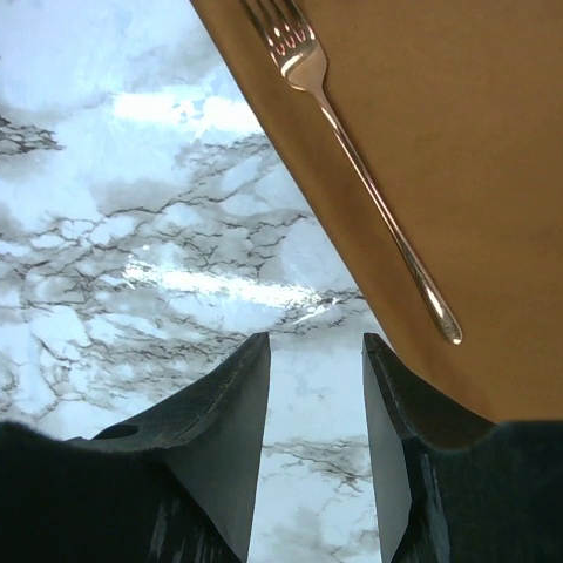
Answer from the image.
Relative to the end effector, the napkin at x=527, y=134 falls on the right.
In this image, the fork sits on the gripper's left.
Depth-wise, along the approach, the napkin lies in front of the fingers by 12 centimetres.
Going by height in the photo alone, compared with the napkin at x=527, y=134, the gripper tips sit lower.
